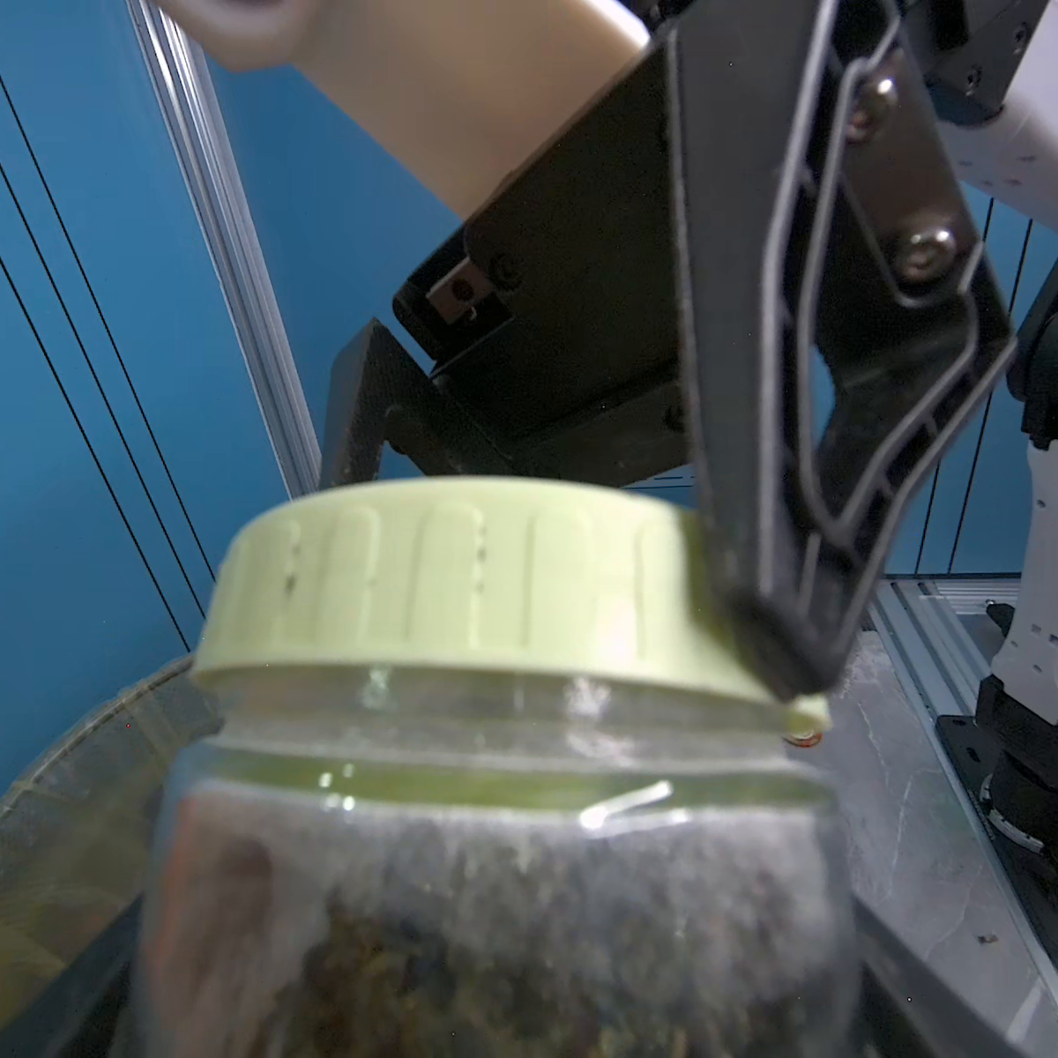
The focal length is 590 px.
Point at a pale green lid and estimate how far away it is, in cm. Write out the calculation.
Location: (504, 575)
Edge pixels: (484, 669), (489, 478)
Size in the image = √((489 − 484)² + (669 − 478)²) = 191 px
Actual size ≈ 1.6 cm
Depth = focal length × actual size ÷ size in the image = 590 × 1.6 ÷ 191 = 4.9 cm
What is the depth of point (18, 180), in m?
0.49
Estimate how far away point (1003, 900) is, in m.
0.44
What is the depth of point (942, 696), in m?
0.60
